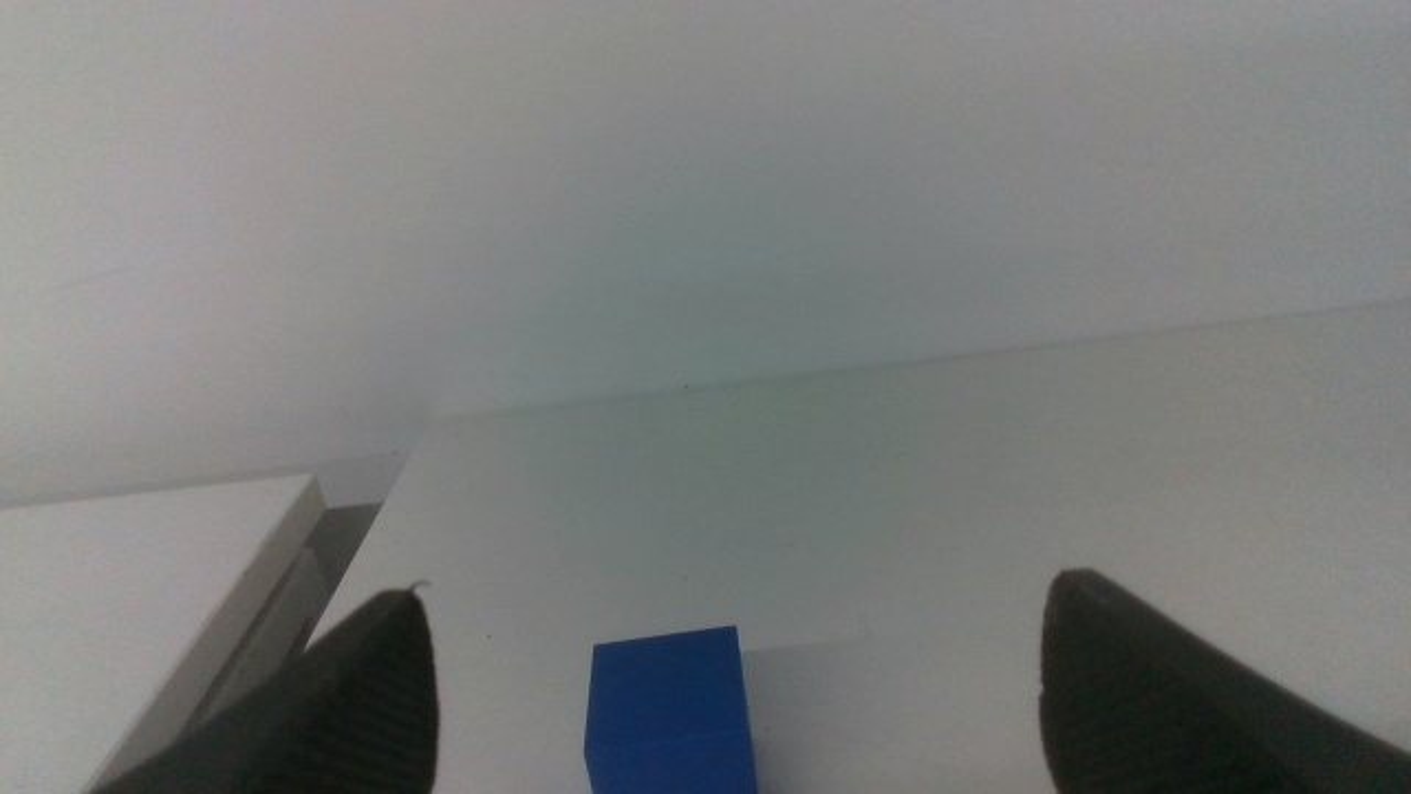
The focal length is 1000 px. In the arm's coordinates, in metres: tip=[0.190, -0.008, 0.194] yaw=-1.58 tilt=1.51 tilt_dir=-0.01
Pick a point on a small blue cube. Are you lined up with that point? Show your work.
Small blue cube: at (671, 711)
Spot straight below the gripper: below the picture
Gap right in the picture ≈ -0.030 m
Gap up in the picture ≈ 0.145 m
Picture right, in the arm's axes = (cos(yaw), sin(yaw)) = (cos(-1.58), sin(-1.58)) = (-0.009, -1.000)
Picture up, in the arm's axes = (-sin(yaw), cos(yaw)) = (1.000, -0.009)
Move = gap right × picture right + gap up × picture up = -0.030 × (-0.009, -1.000) + 0.145 × (1.000, -0.009) = (0.145, 0.029) m
Target = tip + move = (0.190, -0.008) + (0.145, 0.029) = (0.335, 0.021) m
Distance to move = √(0.145² + 0.029²) = 0.148 m
Lined up (within 0.02 m)? 0.148 ≥ 0.02, so no
